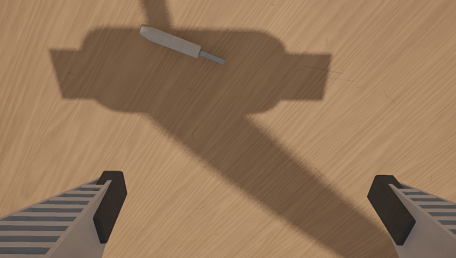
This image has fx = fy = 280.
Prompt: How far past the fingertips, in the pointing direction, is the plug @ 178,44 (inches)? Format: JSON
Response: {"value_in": 3.6}

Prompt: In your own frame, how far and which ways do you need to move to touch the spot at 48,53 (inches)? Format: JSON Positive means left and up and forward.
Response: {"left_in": 4.8, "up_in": 1.1, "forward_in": 3.7}

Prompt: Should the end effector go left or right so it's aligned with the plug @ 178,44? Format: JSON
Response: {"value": "left"}

